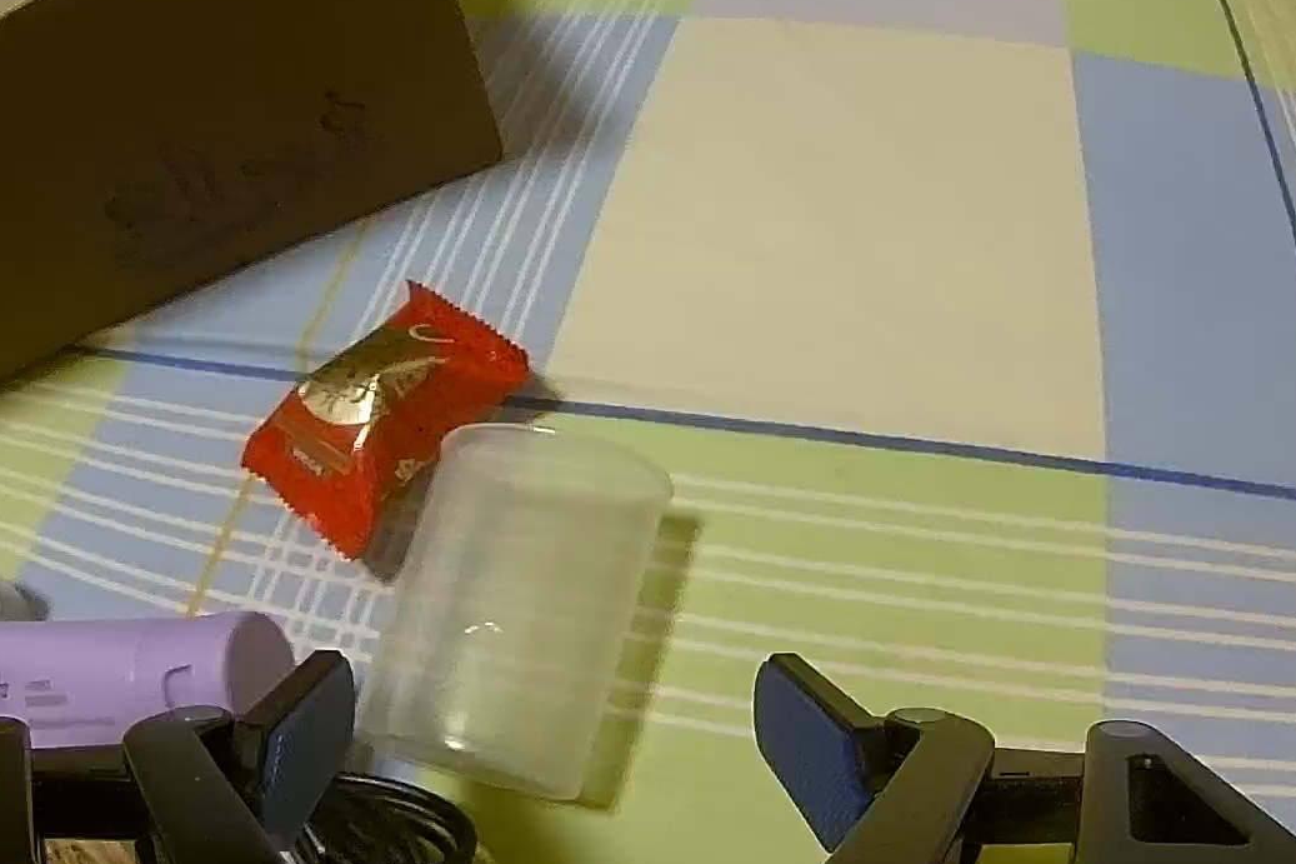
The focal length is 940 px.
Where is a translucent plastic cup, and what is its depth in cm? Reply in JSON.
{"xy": [516, 594], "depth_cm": 21.3}
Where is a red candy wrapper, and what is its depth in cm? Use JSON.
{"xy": [364, 424], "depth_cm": 22.2}
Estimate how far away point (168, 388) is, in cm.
27.8
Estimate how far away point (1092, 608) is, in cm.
18.5
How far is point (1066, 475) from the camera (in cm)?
20.2
